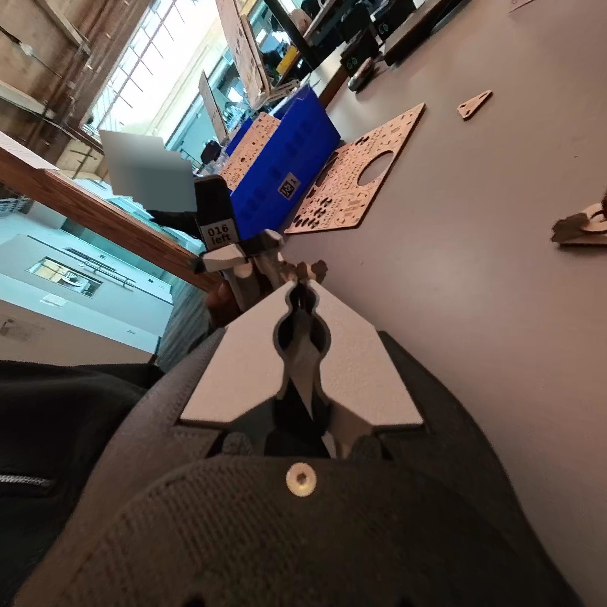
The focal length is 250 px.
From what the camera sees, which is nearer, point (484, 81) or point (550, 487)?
point (550, 487)

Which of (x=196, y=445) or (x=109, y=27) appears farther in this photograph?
(x=109, y=27)

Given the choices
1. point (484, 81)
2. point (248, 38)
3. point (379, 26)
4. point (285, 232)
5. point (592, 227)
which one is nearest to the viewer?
point (592, 227)

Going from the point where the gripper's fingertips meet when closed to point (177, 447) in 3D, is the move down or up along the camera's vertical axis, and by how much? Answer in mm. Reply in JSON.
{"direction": "down", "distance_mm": 48}

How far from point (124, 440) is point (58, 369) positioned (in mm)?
331

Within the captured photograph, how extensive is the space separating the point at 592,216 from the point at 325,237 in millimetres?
243

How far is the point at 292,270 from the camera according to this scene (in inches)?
6.70

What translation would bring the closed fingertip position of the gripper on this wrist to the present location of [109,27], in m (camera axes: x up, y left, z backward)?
(4.417, 3.117, -3.934)

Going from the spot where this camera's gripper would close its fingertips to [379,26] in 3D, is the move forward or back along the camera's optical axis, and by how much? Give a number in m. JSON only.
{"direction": "forward", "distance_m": 0.378}

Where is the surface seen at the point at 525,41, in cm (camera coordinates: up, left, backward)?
(24.3, -20.6, -23.6)

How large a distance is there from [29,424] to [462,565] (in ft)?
1.020

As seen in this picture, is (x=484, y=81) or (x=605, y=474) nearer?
(x=605, y=474)

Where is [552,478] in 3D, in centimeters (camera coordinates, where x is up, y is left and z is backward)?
(-7.0, -9.9, -10.2)

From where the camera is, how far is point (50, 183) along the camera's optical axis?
1.411 meters

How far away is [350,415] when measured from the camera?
66 millimetres

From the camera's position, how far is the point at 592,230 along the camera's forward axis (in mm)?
122

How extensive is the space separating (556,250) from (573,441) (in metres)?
0.096

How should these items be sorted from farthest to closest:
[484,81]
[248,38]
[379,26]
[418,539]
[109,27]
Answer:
[109,27], [248,38], [379,26], [484,81], [418,539]

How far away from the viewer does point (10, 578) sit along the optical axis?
14.6cm

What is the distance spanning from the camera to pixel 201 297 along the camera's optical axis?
12.053ft

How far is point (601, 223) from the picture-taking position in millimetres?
121

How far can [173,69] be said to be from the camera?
4780 millimetres

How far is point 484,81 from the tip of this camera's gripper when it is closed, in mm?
290

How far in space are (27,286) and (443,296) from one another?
16.092 ft

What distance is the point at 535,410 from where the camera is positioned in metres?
0.115

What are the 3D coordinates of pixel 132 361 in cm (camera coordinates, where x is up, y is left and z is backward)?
(-82.4, 242.7, -361.7)

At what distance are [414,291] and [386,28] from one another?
653 mm
